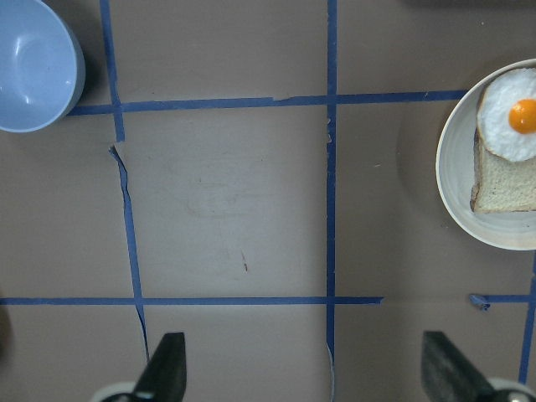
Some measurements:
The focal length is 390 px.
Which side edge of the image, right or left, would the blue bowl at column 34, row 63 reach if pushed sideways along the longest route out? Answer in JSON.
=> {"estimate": "right"}
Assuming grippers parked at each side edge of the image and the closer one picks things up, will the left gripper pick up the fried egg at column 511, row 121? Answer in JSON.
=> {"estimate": "no"}
